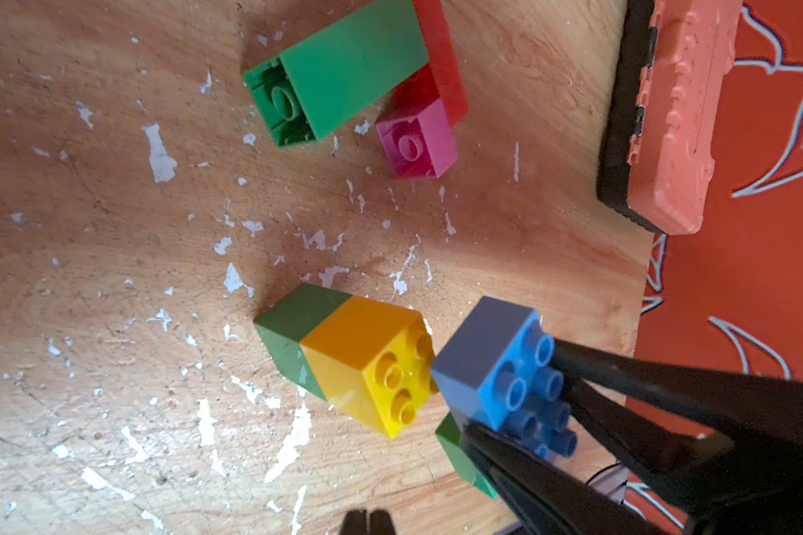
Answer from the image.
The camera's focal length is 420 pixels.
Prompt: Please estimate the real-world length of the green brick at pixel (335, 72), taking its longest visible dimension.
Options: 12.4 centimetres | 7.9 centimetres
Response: 7.9 centimetres

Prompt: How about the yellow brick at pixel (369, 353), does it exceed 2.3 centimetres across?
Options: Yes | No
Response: Yes

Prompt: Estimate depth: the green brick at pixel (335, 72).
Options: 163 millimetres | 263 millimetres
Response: 163 millimetres

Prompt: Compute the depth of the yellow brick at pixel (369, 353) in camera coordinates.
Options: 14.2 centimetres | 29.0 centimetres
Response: 14.2 centimetres

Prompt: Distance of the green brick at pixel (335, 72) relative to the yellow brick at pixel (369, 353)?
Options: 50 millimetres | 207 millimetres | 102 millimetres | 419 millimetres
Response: 102 millimetres

